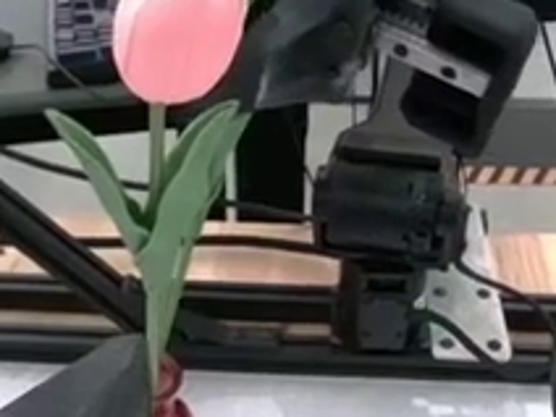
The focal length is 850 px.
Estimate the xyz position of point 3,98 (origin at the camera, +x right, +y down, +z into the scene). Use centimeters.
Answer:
(-24.4, -9.8, 75.6)

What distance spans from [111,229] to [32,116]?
0.14 meters

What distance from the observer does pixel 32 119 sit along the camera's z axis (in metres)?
0.76

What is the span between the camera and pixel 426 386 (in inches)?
21.39

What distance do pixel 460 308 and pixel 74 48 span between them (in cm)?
44.5

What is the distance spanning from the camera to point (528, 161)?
8.058ft

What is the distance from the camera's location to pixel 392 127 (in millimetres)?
513

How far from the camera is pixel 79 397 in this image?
83 mm

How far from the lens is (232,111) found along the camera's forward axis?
0.904 feet

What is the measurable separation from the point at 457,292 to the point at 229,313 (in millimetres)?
158

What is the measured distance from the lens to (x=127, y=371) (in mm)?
91

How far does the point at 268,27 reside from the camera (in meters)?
0.30

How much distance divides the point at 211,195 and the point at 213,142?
2.4 centimetres

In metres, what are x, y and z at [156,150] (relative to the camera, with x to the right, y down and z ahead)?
(-0.039, -0.018, 0.270)

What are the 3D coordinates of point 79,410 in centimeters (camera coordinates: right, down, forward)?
(-1.9, 1.9, 8.0)

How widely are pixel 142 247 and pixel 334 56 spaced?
0.10m

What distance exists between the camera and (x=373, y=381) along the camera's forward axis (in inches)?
21.49

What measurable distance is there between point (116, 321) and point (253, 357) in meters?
0.09
